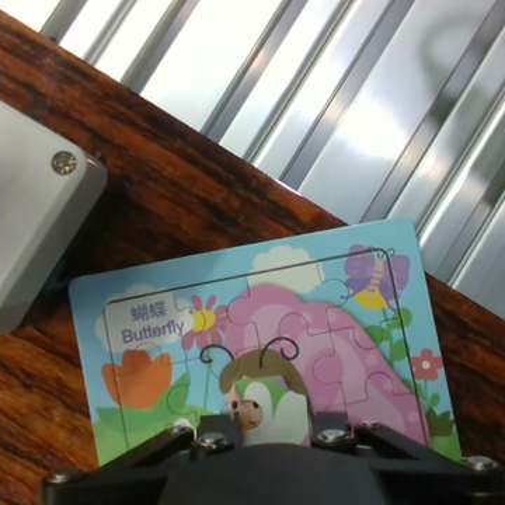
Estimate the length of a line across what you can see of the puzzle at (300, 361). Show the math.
Actual size ≈ 14.8 cm
Edges: (88, 401), (436, 337)
Size in the image = √((436 - 88)² + (401 - 337)²) = 354 px
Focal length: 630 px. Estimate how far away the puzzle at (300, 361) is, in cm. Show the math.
Depth = focal length · actual size / size in the image = 630 · 14.8 / 354 = 26.3 cm
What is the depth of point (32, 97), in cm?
27.1
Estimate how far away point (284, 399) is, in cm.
26.5
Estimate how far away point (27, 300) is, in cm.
22.1
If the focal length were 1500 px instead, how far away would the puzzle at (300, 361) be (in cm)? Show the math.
Depth = focal length · actual size / size in the image = 1500 · 14.8 / 354 = 62.7 cm
